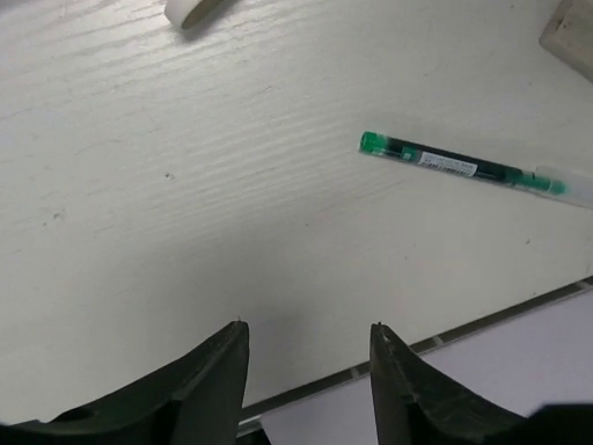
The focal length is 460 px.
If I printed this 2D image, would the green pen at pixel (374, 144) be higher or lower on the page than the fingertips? higher
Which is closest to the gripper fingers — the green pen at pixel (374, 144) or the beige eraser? the green pen
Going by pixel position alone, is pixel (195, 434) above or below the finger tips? below
